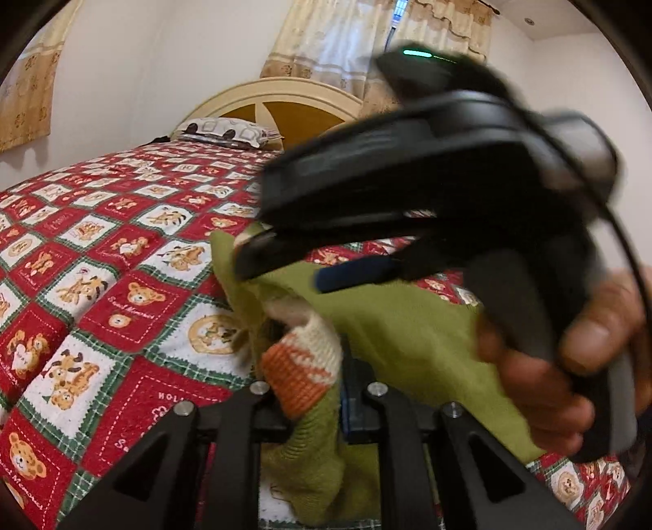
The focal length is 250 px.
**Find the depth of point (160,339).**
Approx. 0.158 m

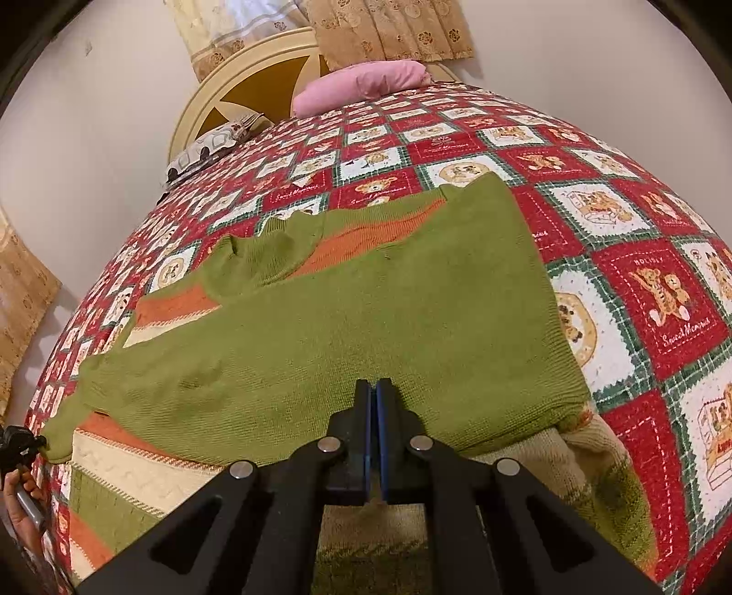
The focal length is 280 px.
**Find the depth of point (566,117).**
Approx. 1.029 m

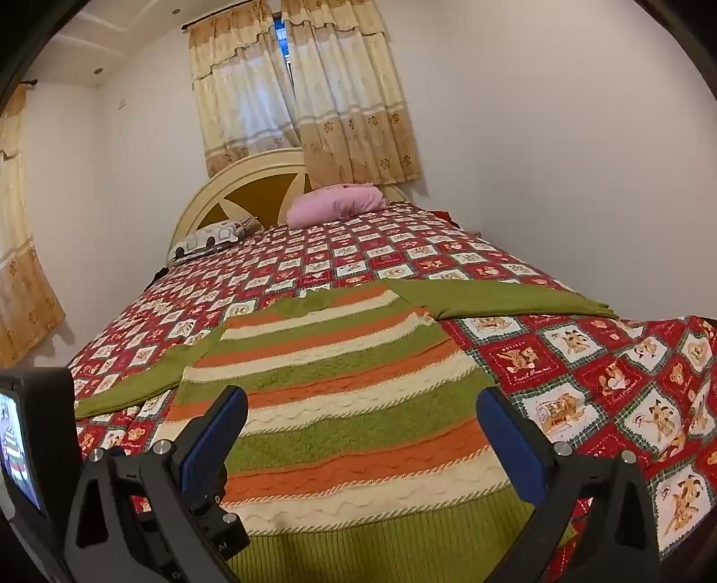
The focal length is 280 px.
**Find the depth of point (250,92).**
Approx. 1.390 m

